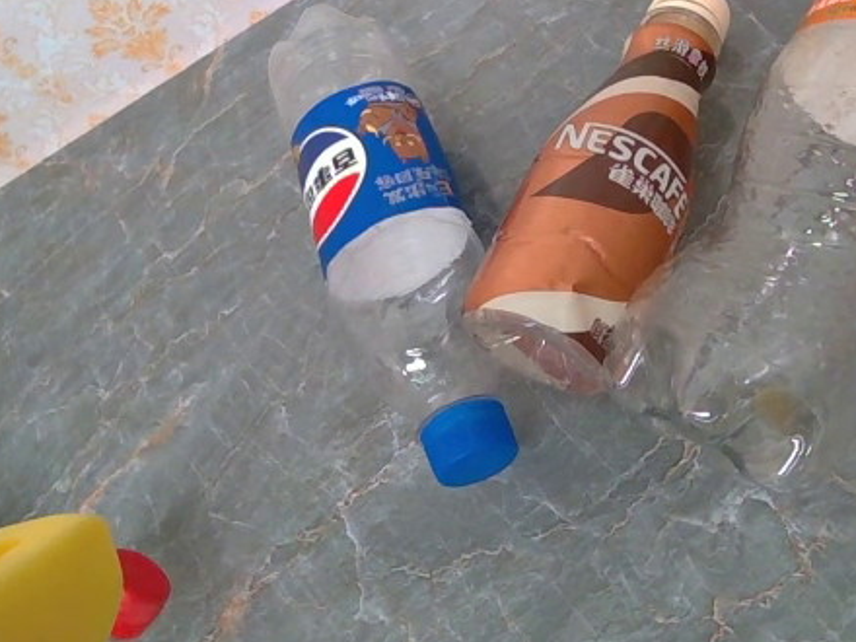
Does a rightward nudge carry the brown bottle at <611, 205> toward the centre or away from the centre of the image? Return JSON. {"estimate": "away from the centre"}
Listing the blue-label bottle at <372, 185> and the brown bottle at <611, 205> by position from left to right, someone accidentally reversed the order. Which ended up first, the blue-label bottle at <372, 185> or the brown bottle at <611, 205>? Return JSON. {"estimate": "the brown bottle"}
